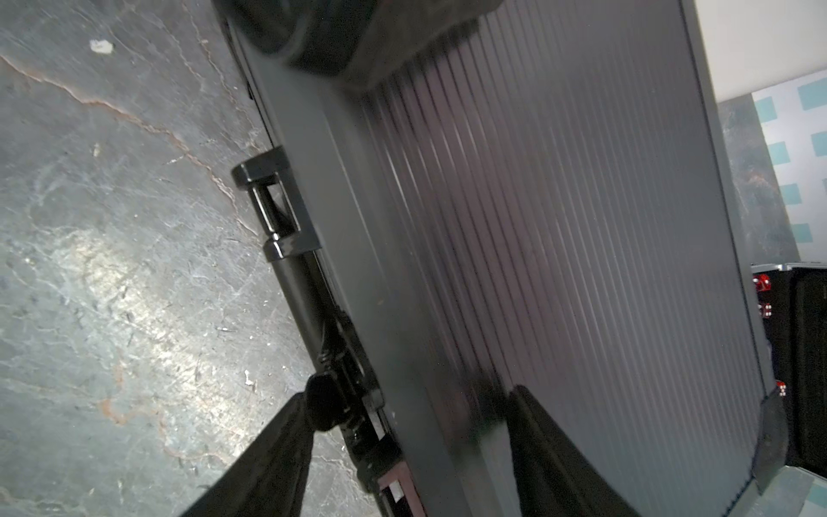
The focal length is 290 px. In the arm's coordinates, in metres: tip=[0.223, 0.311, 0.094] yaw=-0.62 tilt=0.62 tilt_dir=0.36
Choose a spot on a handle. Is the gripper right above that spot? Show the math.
Handle: at (286, 251)
Where the gripper would land: (408, 415)
Error right in the picture ≈ -0.038 m
Error up in the picture ≈ 0.050 m
Picture right, in the arm's axes = (cos(yaw), sin(yaw)) = (cos(-0.62), sin(-0.62)) = (0.814, -0.581)
Picture up, in the arm's axes = (-sin(yaw), cos(yaw)) = (0.581, 0.814)
Move = error right × picture right + error up × picture up = -0.038 × (0.814, -0.581) + 0.050 × (0.581, 0.814) = (-0.002, 0.063) m
Target = tip + move = (0.223, 0.311) + (-0.002, 0.063) = (0.221, 0.374) m
Distance to move = √((-0.002)² + 0.063²) = 0.063 m
Lined up (within 0.02 m)? 0.063 ≥ 0.02, so no
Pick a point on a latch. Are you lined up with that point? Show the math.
Latch: at (349, 388)
Where the gripper would land: (408, 415)
Error right in the picture ≈ -0.018 m
Error up in the picture ≈ 0.008 m
Picture right, in the arm's axes = (cos(yaw), sin(yaw)) = (cos(-0.62), sin(-0.62)) = (0.814, -0.581)
Picture up, in the arm's axes = (-sin(yaw), cos(yaw)) = (0.581, 0.814)
Move = error right × picture right + error up × picture up = -0.018 × (0.814, -0.581) + 0.008 × (0.581, 0.814) = (-0.010, 0.017) m
Target = tip + move = (0.223, 0.311) + (-0.010, 0.017) = (0.213, 0.328) m
Distance to move = √((-0.010)² + 0.017²) = 0.01972 m
Lined up (within 0.02 m)? 0.01972 < 0.02, so yes
